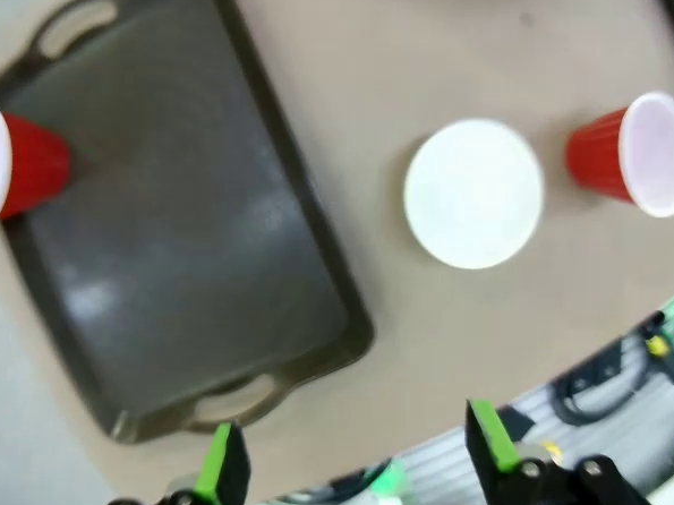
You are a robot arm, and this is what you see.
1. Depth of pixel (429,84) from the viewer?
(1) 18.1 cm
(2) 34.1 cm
(2) 34.1 cm
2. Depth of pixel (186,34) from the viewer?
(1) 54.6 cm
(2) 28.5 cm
(2) 28.5 cm
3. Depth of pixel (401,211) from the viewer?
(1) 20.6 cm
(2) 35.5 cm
(2) 35.5 cm
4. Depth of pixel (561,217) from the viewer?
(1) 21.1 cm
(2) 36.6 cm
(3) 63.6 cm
(2) 36.6 cm
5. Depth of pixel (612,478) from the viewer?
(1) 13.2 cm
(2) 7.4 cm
(2) 7.4 cm
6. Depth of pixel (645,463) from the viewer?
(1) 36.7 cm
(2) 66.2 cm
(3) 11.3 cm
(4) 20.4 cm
(2) 66.2 cm
